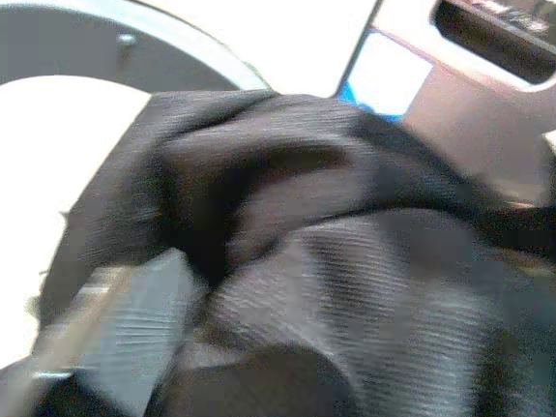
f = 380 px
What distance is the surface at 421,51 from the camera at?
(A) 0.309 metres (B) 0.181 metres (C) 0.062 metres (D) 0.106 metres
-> (A) 0.309 metres
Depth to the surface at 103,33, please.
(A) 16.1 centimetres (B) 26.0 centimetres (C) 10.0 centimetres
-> (B) 26.0 centimetres
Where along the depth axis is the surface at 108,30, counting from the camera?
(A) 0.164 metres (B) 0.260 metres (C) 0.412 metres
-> (B) 0.260 metres
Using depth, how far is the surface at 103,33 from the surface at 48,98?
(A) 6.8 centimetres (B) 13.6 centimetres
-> (A) 6.8 centimetres
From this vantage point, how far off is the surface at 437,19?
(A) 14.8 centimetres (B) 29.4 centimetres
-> (B) 29.4 centimetres
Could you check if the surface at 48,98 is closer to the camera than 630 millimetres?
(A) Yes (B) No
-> (A) Yes
